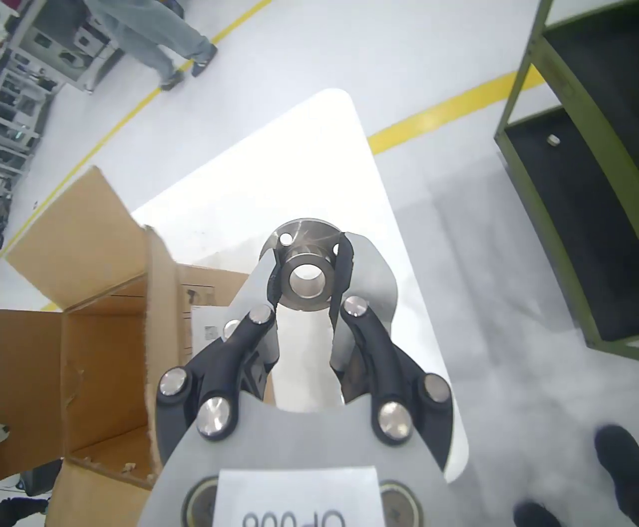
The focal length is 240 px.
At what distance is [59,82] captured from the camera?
3.296 meters

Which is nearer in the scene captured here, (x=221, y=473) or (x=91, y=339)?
(x=221, y=473)

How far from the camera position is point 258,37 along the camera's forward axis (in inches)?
60.77

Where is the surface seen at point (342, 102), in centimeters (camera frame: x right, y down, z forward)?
(5.0, -25.1, 39.3)

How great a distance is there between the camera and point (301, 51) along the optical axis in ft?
4.425

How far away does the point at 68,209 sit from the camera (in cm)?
27.2

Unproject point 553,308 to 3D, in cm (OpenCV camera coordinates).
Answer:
(73.5, 17.2, 66.6)

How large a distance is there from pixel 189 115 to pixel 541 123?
77.85 inches

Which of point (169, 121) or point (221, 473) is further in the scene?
point (169, 121)

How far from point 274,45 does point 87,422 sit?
193.6cm

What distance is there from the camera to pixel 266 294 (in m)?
0.096

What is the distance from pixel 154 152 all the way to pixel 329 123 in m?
1.930

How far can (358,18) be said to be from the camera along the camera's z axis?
122.5 centimetres

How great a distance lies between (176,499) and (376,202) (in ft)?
1.129

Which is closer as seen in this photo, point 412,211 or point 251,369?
point 251,369

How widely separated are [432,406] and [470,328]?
0.870 metres

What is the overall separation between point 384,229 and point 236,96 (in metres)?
1.633

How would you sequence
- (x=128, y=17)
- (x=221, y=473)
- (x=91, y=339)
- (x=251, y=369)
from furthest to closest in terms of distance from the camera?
(x=128, y=17) > (x=91, y=339) > (x=251, y=369) > (x=221, y=473)

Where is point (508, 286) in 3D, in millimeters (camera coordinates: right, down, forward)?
(630, 110, 730)

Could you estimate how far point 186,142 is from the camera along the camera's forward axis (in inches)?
64.09

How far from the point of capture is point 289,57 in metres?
1.380

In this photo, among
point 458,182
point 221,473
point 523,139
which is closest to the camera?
point 221,473

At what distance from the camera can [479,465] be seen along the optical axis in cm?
66.3
